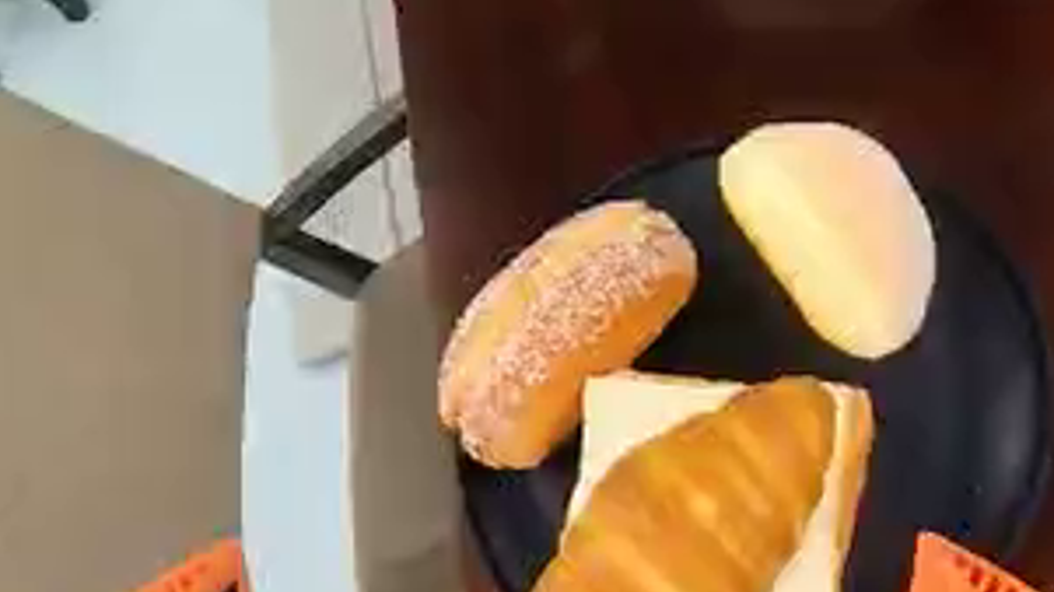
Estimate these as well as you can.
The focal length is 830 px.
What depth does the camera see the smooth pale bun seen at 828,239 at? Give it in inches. Approximately 12.5 inches
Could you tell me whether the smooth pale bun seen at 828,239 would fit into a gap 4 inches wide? Yes
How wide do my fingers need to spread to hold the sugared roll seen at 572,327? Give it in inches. Approximately 2.6 inches
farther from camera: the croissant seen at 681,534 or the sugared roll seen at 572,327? The sugared roll
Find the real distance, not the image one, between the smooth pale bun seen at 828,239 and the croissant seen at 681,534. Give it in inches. Approximately 5.1 inches
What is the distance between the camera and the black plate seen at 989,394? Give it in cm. Approximately 32.0 centimeters
